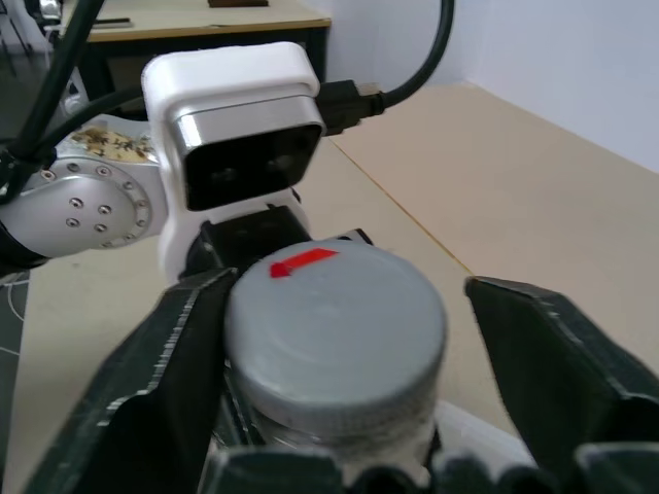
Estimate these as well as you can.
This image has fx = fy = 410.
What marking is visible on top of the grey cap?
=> A red arrow
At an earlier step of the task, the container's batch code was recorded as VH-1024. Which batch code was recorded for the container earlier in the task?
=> VH-1024
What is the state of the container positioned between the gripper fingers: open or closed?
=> Closed
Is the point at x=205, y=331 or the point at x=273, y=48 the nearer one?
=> point at x=205, y=331
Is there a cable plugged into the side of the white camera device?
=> Yes, there is.
